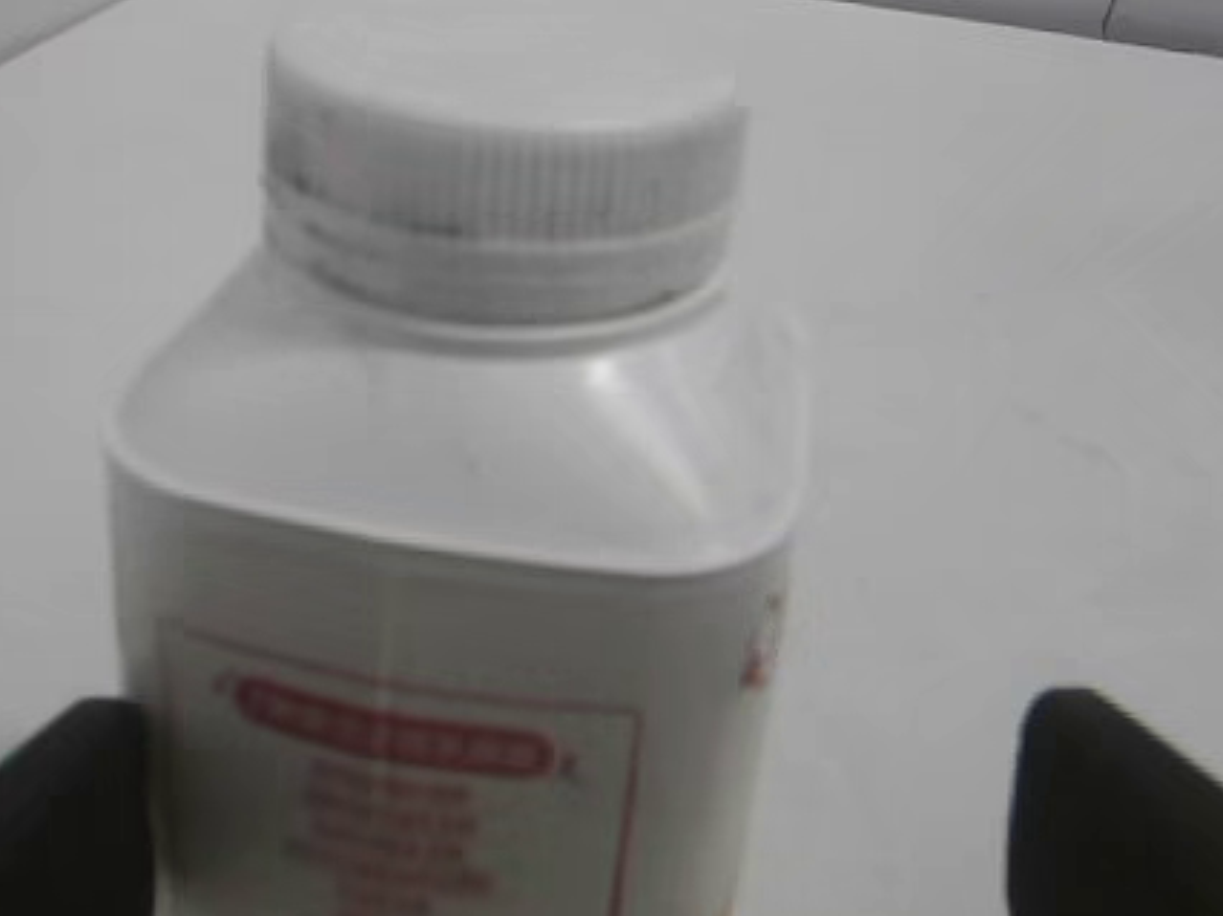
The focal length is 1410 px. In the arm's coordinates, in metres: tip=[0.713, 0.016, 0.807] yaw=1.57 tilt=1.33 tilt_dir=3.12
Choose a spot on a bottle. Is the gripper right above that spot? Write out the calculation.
Bottle: at (466, 601)
Where the gripper would land: (583, 797)
Error right in the picture ≈ -0.011 m
Error up in the picture ≈ -0.004 m
Picture right, in the arm's axes = (cos(yaw), sin(yaw)) = (cos(1.57), sin(1.57)) = (0.001, 1.000)
Picture up, in the arm's axes = (-sin(yaw), cos(yaw)) = (-1.000, 0.001)
Move = error right × picture right + error up × picture up = -0.011 × (0.001, 1.000) + (-0.004) × (-1.000, 0.001) = (0.004, -0.011) m
Target = tip + move = (0.713, 0.016) + (0.004, -0.011) = (0.717, 0.005) m
Length of the move = √(0.004² + (-0.011)²) = 0.012 m
Lined up (within 0.02 m)? 0.012 < 0.02, so yes
